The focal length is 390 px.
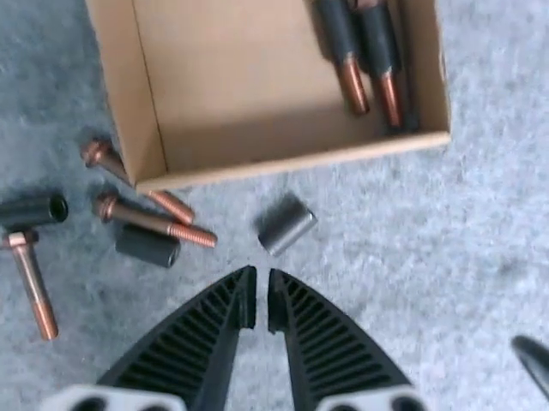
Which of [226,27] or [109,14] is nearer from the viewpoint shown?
[109,14]

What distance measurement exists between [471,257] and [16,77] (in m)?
0.293

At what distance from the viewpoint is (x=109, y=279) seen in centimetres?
24.7

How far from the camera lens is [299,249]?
0.239m

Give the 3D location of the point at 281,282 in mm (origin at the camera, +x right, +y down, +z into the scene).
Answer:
(-1, 22, 113)

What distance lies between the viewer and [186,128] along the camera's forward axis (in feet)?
0.752

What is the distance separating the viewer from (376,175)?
23.1 cm

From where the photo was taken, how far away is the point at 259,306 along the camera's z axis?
0.803 ft

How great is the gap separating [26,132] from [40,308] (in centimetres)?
11.0

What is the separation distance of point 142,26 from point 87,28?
0.034 metres

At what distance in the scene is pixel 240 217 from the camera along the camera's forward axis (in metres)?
0.238

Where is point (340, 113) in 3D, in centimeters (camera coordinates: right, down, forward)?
(3.2, -5.4, 22.4)

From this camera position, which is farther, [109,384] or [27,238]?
[27,238]

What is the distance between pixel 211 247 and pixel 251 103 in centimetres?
9.0

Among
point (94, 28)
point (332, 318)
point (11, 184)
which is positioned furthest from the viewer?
point (11, 184)

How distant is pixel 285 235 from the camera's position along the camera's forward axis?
0.734 feet

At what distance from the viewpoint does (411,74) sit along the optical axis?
21.3cm

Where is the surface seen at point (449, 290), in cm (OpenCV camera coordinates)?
(10.1, 5.2, 23.8)

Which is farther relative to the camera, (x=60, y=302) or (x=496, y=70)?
(x=60, y=302)

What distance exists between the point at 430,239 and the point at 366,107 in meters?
0.088

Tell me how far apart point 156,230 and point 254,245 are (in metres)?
0.059

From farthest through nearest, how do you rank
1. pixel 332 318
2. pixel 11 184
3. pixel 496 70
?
pixel 11 184 > pixel 496 70 > pixel 332 318

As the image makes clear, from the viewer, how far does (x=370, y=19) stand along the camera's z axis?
0.656 feet
